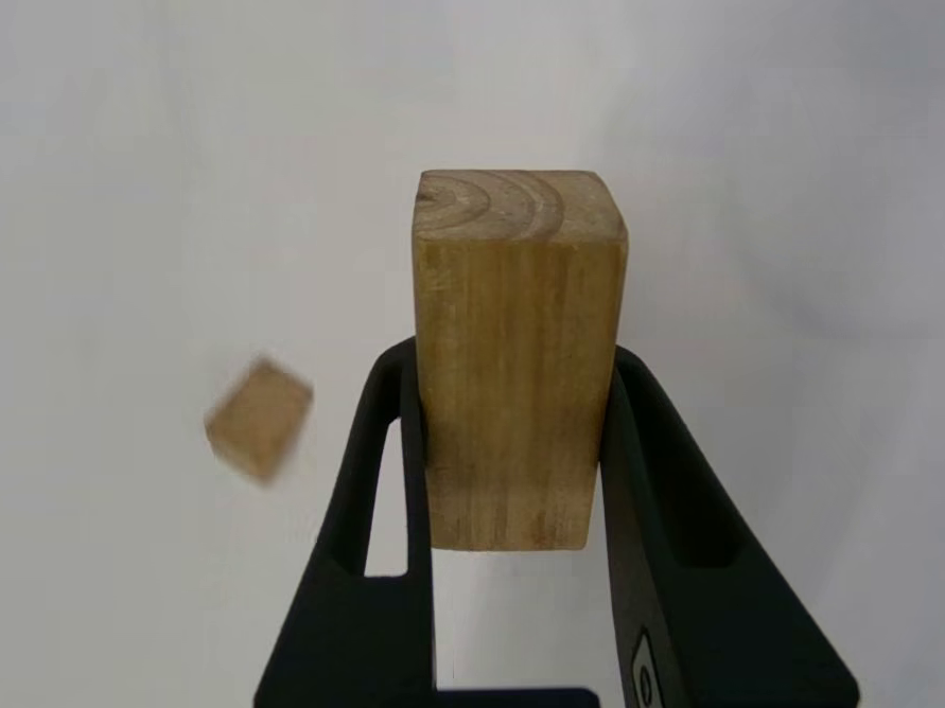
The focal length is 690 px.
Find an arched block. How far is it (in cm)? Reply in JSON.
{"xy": [518, 361], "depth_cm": 10.2}
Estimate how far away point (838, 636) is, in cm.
23.6
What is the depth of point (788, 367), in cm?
21.8
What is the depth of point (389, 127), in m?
0.23
